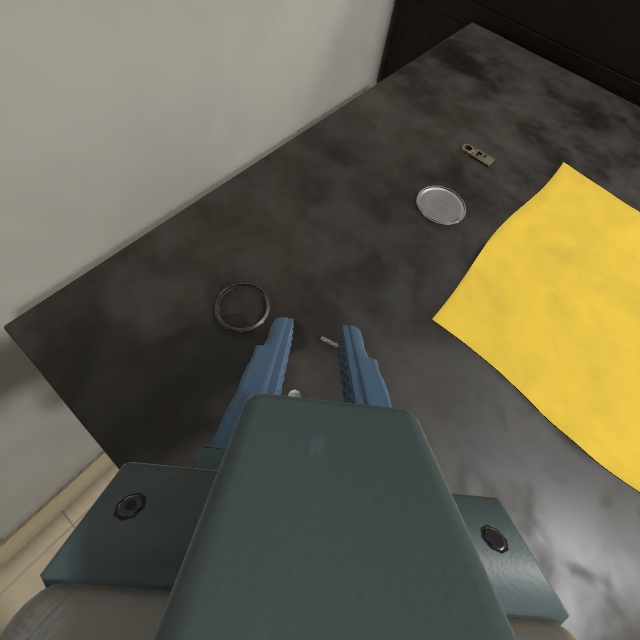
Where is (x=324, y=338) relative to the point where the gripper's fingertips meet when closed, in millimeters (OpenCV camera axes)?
(6, 5, 30)

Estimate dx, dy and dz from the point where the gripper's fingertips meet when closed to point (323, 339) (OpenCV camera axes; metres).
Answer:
(0.005, 0.005, 0.030)

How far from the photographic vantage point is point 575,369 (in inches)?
8.27

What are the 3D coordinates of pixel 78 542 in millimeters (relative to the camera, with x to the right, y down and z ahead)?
(-38, 35, 44)

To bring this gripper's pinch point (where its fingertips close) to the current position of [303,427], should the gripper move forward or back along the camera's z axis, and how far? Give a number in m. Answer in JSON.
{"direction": "back", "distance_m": 0.126}

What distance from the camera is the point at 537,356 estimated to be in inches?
8.32

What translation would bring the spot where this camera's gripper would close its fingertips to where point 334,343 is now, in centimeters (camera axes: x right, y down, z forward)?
(1.3, 0.8, 2.9)

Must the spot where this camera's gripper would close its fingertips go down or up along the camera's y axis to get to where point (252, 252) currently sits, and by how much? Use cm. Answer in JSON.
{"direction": "up", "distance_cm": 6.4}

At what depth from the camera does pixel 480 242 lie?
0.251 metres

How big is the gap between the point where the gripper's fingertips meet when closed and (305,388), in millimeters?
44

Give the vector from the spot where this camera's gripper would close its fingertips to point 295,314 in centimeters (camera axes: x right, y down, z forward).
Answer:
(-1.6, -1.3, 4.0)

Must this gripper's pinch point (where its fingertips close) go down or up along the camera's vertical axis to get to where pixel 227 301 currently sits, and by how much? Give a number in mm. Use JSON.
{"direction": "up", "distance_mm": 22}

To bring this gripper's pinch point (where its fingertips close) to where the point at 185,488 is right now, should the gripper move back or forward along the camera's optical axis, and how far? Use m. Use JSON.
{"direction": "back", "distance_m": 0.115}

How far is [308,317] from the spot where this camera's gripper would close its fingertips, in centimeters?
4.2

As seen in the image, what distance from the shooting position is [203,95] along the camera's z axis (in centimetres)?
33.7

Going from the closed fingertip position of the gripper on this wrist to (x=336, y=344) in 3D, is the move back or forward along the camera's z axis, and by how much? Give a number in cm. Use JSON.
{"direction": "forward", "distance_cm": 2.9}

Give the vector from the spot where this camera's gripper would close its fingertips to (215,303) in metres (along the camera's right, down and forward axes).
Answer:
(-0.074, -0.021, 0.034)
